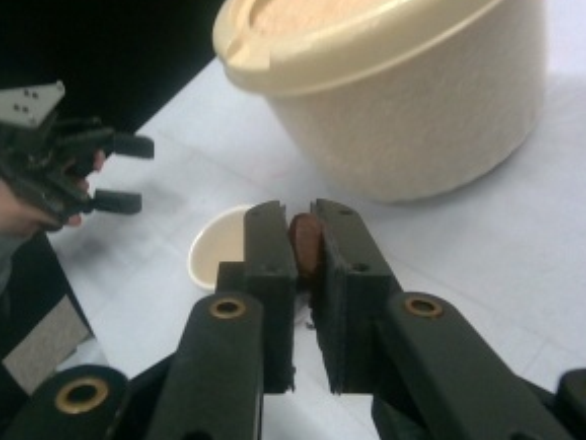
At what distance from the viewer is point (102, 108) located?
3.940 feet

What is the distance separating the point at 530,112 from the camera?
0.895 ft

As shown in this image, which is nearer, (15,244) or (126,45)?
(15,244)

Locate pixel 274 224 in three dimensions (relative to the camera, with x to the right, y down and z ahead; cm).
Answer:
(-0.5, 0.1, 10.5)

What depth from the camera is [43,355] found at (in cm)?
143.7

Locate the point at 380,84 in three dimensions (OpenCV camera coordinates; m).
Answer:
(0.043, -0.068, 0.224)

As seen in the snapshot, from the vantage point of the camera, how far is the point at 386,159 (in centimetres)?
26.4

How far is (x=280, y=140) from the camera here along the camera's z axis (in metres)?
0.442

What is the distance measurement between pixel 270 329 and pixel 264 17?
10.16 inches

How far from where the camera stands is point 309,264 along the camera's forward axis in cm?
9.6

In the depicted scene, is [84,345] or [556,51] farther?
[84,345]

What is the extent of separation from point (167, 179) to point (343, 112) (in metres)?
0.307

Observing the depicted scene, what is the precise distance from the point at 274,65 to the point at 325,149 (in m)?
0.072

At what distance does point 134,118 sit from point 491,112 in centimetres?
119.9

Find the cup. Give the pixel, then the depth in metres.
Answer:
(222, 246), 0.299 metres

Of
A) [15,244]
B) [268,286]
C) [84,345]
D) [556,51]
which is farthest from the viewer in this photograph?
[84,345]

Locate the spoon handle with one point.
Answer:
(303,246)

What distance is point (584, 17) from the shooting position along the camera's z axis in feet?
1.154

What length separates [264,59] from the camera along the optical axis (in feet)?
0.749
